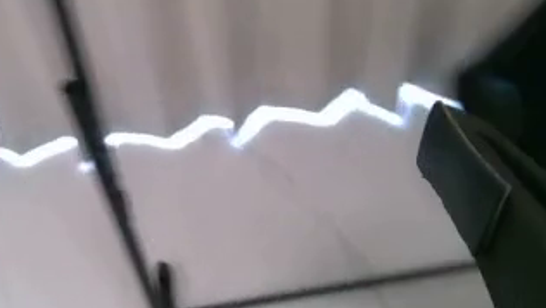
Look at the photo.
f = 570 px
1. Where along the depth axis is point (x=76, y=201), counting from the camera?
Around 1423 mm.
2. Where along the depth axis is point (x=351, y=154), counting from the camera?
Around 1532 mm.
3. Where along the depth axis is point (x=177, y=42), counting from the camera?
Around 1353 mm.
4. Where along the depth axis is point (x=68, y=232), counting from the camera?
Around 1365 mm.
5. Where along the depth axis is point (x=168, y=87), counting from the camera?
Around 1451 mm.
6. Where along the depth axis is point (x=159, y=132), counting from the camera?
Around 1553 mm.
